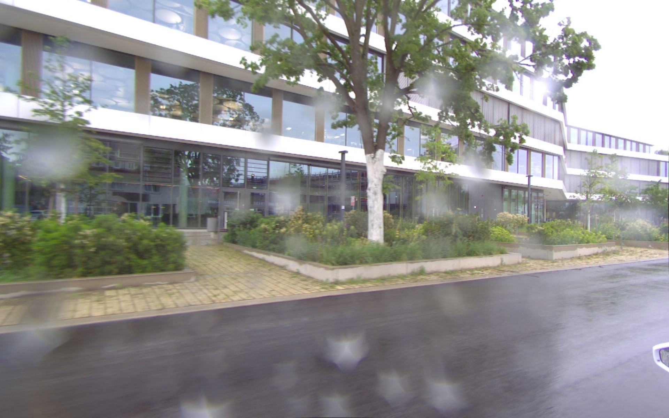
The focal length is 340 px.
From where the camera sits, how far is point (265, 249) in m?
10.6

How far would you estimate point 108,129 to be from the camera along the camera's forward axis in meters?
18.7

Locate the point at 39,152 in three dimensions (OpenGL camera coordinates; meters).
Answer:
(-7.92, 1.52, -9.12)

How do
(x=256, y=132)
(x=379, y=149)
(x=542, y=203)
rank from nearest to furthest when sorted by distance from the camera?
(x=379, y=149), (x=256, y=132), (x=542, y=203)

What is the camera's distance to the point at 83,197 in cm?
1816

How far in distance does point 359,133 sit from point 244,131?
1269 centimetres

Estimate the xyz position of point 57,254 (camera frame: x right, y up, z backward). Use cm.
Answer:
(-496, -73, -608)

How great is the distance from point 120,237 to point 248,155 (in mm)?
17207

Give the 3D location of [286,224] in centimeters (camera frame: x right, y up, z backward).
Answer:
(-171, -43, -1167)

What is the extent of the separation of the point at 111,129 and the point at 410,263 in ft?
59.4

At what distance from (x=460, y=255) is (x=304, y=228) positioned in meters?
5.00

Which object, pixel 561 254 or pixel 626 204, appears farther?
pixel 626 204

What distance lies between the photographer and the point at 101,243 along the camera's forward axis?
257 inches

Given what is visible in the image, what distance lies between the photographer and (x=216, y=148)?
2194 centimetres

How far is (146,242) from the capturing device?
6.67m

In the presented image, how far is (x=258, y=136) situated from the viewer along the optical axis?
73.6ft

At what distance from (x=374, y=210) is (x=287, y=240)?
10.2 ft

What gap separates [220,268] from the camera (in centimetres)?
799

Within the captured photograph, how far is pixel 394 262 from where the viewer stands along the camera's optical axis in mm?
8020

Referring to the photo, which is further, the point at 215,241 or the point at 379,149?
the point at 215,241

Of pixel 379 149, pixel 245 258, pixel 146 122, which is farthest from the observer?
pixel 146 122

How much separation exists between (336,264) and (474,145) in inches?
317

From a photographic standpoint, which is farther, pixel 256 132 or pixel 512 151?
pixel 256 132
